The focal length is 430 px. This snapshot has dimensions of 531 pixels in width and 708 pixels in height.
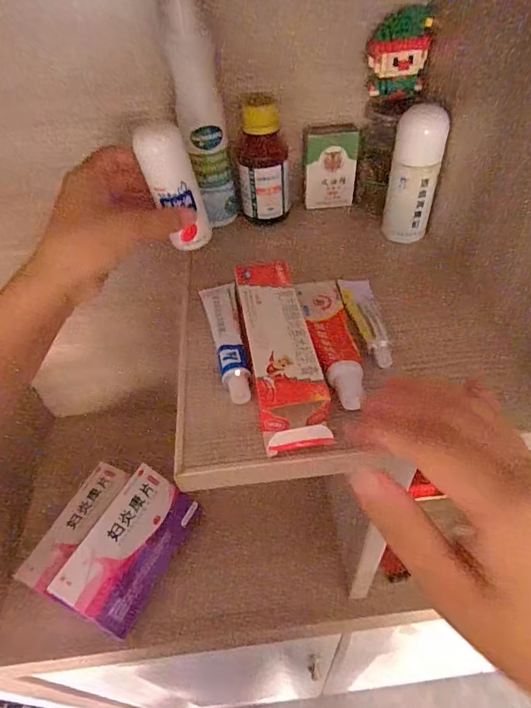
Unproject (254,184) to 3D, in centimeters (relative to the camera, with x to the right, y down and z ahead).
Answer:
(-1.0, -15.2, 38.2)

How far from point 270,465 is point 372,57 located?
0.331 metres

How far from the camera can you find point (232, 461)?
239 mm

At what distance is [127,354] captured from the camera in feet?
2.045

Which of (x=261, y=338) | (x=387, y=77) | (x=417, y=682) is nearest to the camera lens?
(x=261, y=338)

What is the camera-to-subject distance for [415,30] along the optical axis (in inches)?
13.07

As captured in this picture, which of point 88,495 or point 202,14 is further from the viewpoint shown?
point 88,495

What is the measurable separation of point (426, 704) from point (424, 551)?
1.243 meters

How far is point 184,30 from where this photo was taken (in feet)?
1.022

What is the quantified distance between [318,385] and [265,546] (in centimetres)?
36.3

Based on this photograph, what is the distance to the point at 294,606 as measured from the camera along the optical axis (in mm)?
511

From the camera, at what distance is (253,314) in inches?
11.36

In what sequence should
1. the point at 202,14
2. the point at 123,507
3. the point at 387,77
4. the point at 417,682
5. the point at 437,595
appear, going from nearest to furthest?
the point at 437,595
the point at 202,14
the point at 387,77
the point at 123,507
the point at 417,682

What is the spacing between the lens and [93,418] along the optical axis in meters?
0.612

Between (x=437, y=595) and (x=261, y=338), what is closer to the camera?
(x=437, y=595)

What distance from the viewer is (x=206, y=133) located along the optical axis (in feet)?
1.166

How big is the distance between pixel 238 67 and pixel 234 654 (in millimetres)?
1115

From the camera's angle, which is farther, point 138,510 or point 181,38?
point 138,510

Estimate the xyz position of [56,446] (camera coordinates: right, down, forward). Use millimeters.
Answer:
(-287, 127, 585)

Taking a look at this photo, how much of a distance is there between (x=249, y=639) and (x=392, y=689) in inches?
34.81

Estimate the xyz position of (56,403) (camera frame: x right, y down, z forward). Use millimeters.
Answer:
(-282, 66, 574)

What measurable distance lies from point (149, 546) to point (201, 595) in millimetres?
88

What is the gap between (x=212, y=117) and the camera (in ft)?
1.153
